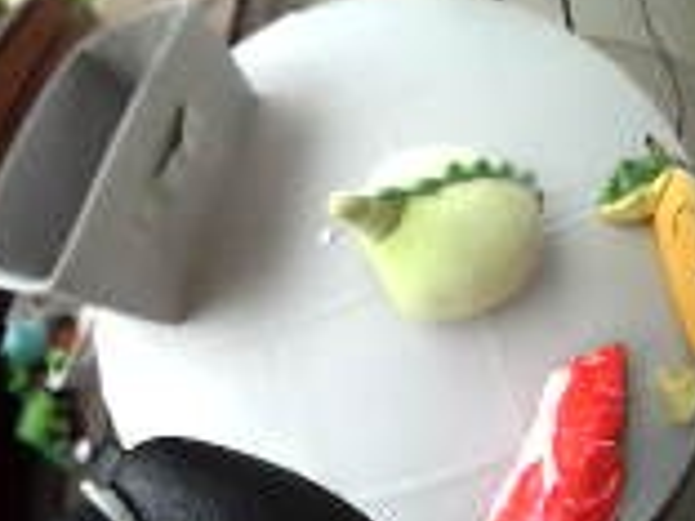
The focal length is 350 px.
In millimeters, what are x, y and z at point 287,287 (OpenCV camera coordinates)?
(-56, 25, 332)

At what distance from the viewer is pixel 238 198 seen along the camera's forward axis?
0.365 meters

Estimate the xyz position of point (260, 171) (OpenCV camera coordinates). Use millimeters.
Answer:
(-90, -99, 370)

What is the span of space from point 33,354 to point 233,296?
0.687 meters

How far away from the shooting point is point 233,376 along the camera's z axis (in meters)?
0.314

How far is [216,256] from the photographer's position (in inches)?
13.75

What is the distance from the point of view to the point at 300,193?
35.5 centimetres

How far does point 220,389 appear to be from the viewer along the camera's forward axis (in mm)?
312

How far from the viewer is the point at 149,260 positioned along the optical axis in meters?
0.279

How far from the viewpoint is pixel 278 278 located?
0.334m

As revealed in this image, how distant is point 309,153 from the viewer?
0.366 m

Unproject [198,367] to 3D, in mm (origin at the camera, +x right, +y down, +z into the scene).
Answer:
(-142, 111, 319)

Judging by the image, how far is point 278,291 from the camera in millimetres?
331

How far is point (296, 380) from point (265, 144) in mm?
255
